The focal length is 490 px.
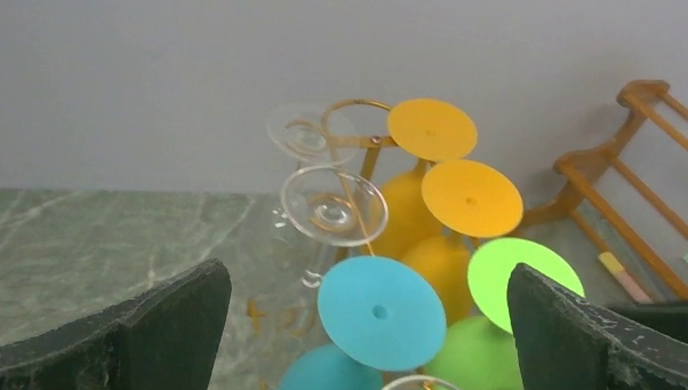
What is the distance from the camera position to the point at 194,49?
0.613m

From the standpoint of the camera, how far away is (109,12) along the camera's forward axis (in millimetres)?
568

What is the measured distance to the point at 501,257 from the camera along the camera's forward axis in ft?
1.025

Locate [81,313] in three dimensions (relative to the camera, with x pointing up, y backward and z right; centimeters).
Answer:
(-13.7, -58.6, -29.9)

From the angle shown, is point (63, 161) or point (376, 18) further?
point (63, 161)

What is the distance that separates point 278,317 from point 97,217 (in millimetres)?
282

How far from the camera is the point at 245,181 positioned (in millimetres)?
767

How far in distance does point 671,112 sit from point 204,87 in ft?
2.217

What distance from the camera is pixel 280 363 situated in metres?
0.592

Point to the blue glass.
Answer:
[381, 311]

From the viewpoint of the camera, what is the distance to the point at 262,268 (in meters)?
0.686

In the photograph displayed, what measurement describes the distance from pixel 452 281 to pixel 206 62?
41.6cm

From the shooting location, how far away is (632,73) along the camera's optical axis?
0.752 metres

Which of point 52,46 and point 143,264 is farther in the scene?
point 143,264

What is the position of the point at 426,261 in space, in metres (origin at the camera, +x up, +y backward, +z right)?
(-0.054, -0.395, 0.068)

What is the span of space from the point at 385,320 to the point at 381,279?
2.7 centimetres

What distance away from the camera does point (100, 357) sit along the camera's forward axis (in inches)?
3.37
